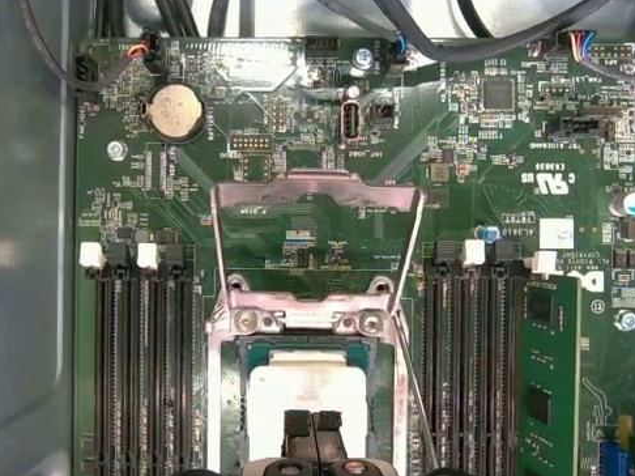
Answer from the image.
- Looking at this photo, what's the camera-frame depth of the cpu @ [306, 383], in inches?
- 7.5in
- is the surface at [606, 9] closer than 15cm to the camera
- nope
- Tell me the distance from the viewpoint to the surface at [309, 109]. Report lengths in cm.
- 19.8cm
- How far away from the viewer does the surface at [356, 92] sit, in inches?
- 7.4in
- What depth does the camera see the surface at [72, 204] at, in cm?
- 19.4cm
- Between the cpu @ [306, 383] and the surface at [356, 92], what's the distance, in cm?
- 10.7cm
